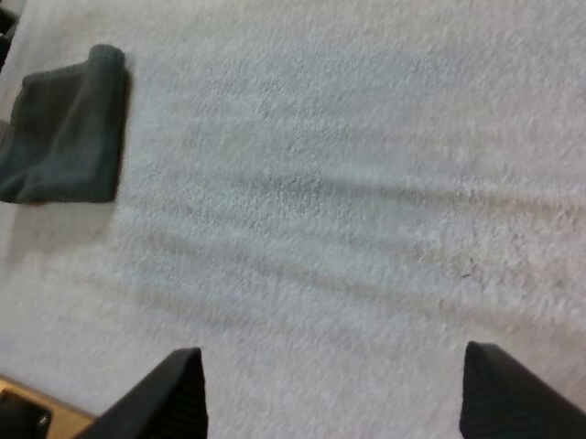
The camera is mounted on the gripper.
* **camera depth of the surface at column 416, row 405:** 338 mm
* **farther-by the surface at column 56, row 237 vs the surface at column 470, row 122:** 191 mm
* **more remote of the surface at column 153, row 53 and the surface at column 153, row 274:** The surface at column 153, row 53
